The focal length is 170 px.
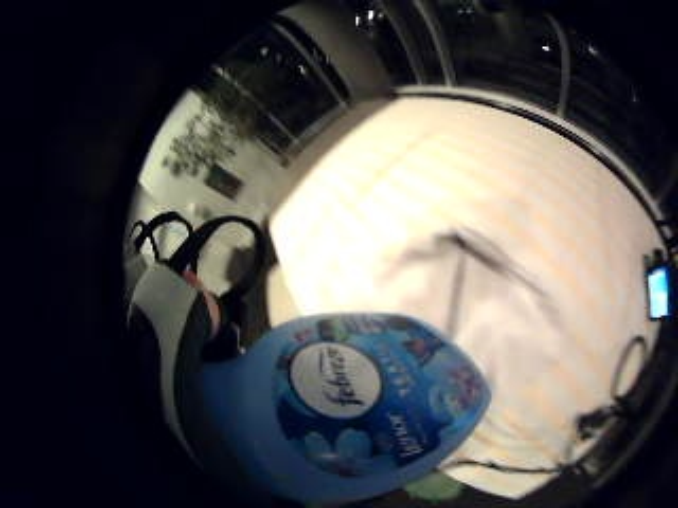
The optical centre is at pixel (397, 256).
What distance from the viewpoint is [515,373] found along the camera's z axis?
0.18 meters

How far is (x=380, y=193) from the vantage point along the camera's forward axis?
0.41m

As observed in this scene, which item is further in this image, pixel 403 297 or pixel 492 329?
pixel 403 297

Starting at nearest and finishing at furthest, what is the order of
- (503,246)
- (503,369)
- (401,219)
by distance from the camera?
(503,369)
(503,246)
(401,219)

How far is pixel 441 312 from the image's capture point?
0.835 feet

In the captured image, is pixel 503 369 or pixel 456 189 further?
pixel 456 189

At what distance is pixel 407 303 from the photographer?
0.930ft

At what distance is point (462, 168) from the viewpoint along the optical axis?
35.1cm

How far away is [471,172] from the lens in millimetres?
338

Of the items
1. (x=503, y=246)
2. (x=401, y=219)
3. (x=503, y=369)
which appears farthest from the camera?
(x=401, y=219)

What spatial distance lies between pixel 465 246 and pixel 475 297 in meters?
0.08

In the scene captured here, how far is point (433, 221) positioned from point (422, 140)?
30.0cm

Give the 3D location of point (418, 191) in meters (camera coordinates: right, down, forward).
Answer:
(0.047, -0.145, 0.371)

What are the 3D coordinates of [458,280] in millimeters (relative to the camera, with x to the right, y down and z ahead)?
(96, 38, 260)

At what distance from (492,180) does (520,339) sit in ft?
1.01

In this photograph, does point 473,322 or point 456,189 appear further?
point 456,189

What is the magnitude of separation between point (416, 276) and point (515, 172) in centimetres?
31.8

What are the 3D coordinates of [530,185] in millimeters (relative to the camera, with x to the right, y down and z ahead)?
(281, -150, 274)

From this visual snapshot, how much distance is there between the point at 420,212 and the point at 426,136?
0.972 feet

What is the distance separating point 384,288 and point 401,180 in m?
0.27

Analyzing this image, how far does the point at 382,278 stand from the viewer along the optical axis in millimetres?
321

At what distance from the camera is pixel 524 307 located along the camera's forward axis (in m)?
0.21

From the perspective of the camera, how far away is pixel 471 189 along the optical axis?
1.064 feet
